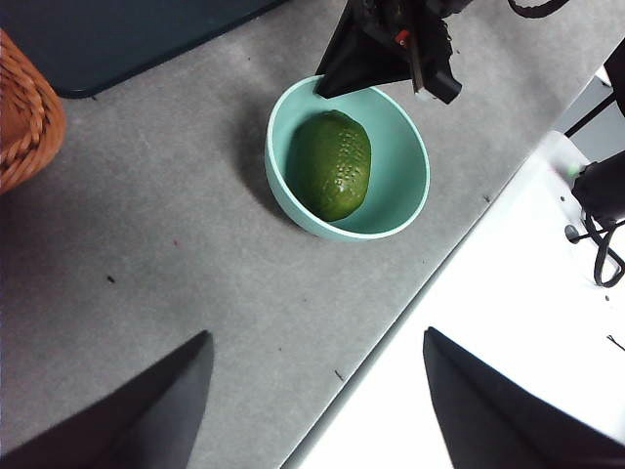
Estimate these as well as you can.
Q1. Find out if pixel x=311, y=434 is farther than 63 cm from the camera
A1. nope

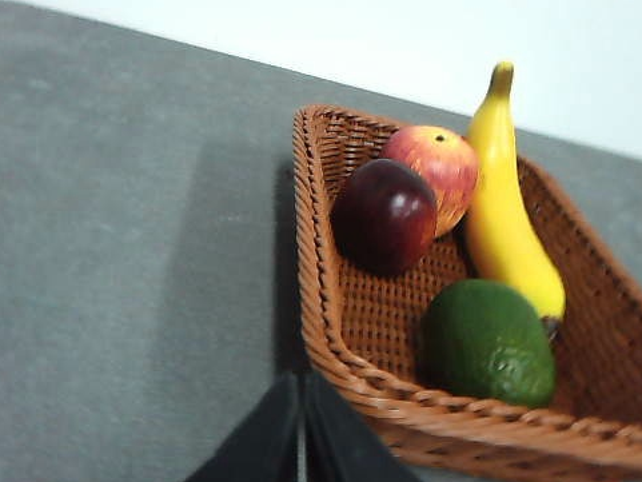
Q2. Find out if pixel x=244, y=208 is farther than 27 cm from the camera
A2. yep

